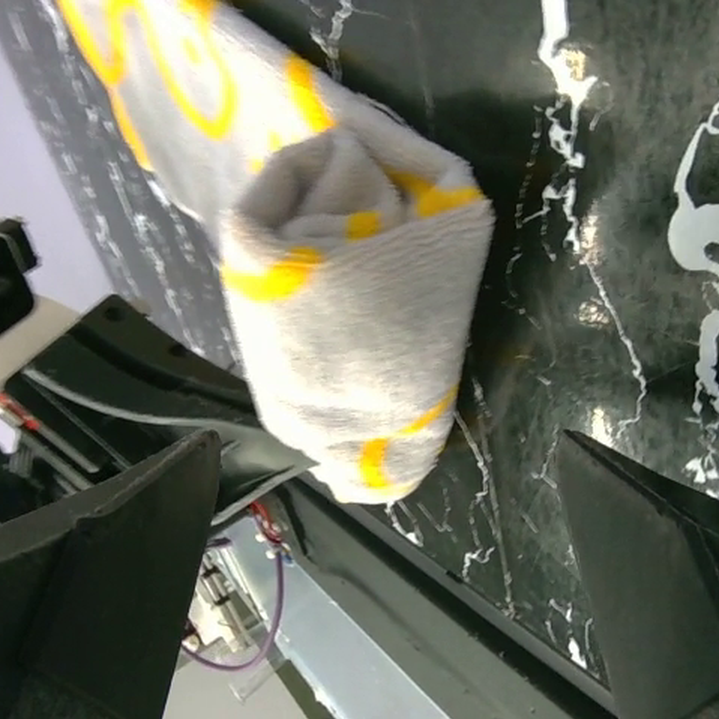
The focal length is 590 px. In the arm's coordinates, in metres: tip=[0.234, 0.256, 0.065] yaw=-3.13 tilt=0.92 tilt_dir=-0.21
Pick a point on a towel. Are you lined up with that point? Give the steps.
Towel: at (348, 225)
Spot straight below the gripper: (524, 363)
Offset right in the image ≈ -0.032 m
Offset up in the image ≈ 0.043 m
Image right, in the arm's axes = (cos(yaw), sin(yaw)) = (cos(-3.13), sin(-3.13)) = (-1.000, -0.012)
Image up, in the arm's axes = (-sin(yaw), cos(yaw)) = (0.012, -1.000)
Move = offset right × image right + offset up × image up = -0.032 × (-1.000, -0.012) + 0.043 × (0.012, -1.000) = (0.033, -0.043) m
New position = tip + move = (0.234, 0.256) + (0.033, -0.043) = (0.267, 0.213) m
Distance to move = √(0.033² + (-0.043)²) = 0.054 m
Lined up (within 0.02 m)? 0.054 ≥ 0.02, so no
